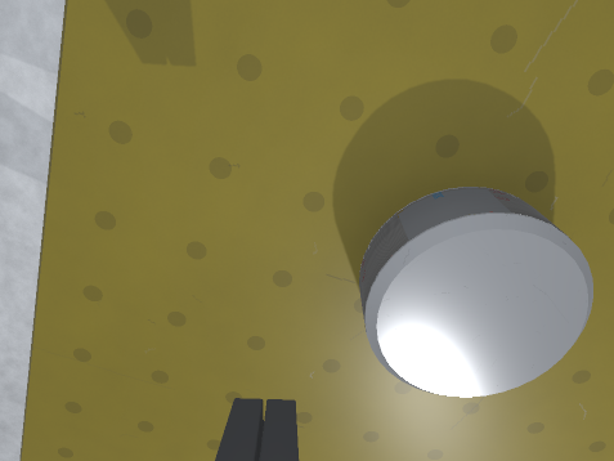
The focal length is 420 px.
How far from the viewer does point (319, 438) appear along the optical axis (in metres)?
0.236

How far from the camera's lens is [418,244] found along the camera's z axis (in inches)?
5.70

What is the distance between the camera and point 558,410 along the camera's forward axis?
0.726 ft

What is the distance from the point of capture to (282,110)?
159mm

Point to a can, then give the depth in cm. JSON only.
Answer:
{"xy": [473, 292], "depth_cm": 15.0}

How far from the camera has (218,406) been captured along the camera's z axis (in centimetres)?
22.7

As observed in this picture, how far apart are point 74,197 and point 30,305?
1.177m

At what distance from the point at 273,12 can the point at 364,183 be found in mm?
71

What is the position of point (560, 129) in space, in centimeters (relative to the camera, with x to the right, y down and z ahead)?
(9.6, -3.8, 15.9)

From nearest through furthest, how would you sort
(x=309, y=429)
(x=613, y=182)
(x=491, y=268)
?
(x=491, y=268) < (x=613, y=182) < (x=309, y=429)

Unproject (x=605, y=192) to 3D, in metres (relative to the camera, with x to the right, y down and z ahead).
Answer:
(0.121, -0.015, 0.169)

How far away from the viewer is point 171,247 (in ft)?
0.609

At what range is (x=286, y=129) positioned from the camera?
16.2cm

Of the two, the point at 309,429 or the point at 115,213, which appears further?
the point at 309,429

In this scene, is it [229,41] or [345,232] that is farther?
[345,232]

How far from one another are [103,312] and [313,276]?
4.07 inches

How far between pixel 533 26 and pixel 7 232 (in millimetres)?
1215

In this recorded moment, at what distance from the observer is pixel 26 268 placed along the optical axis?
42.62 inches
